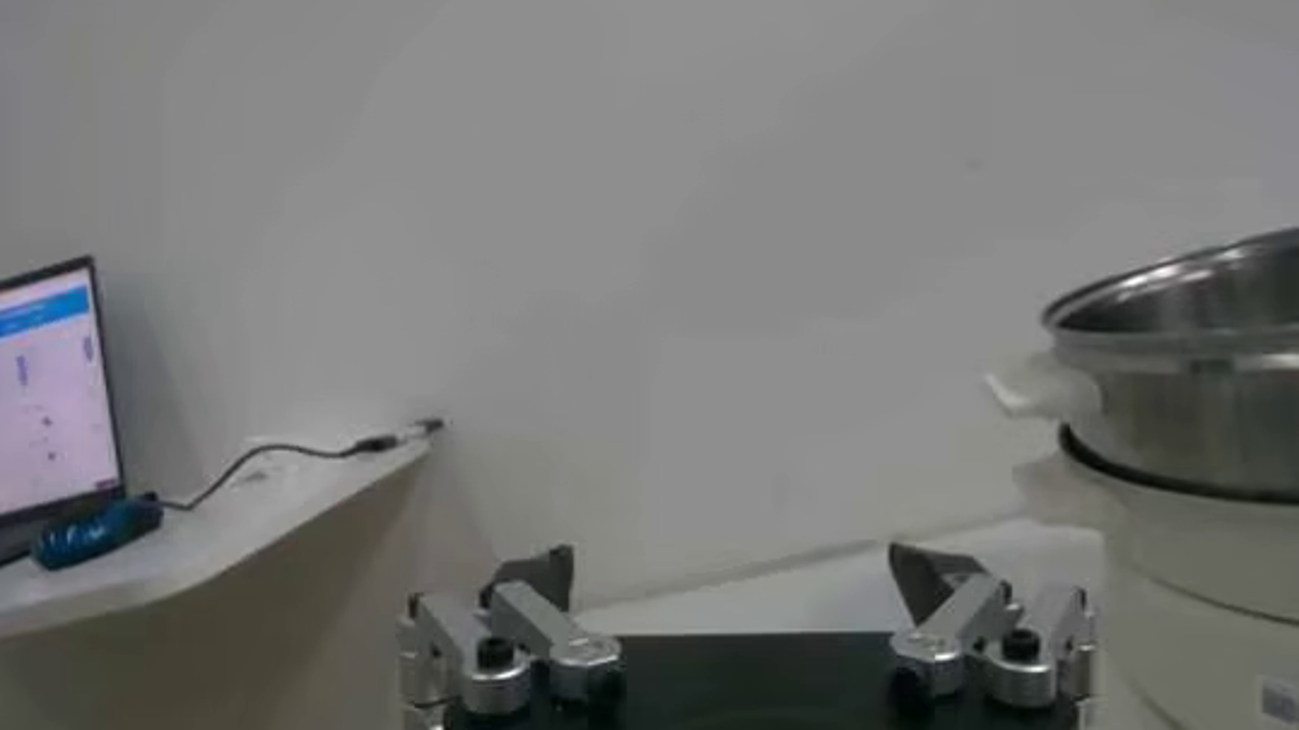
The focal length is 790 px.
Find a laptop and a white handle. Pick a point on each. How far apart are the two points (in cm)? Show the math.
Laptop: pixel (18, 454), depth ≈ 79.5 cm
White handle: pixel (1039, 389), depth ≈ 40.8 cm
Difference in the image plane ≈ 86.7 cm
Depth difference = 79.5 − 40.8 = 38.7 cm
Distance = √(difference in the image plane² + depth difference²) = √(86.7² + 38.7²) = 94.9 cm
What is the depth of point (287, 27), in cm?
74.7
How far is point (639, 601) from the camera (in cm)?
76.2
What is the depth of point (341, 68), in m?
0.747
